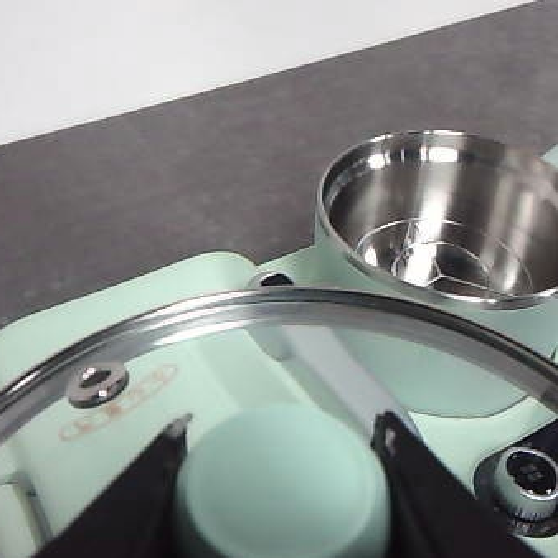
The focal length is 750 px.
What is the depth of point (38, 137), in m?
0.721
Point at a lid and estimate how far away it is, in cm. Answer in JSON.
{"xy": [215, 448], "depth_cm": 10.5}
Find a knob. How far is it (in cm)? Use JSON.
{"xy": [527, 477], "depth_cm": 37.0}
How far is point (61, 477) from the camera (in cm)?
31.0
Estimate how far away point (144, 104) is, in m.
0.764
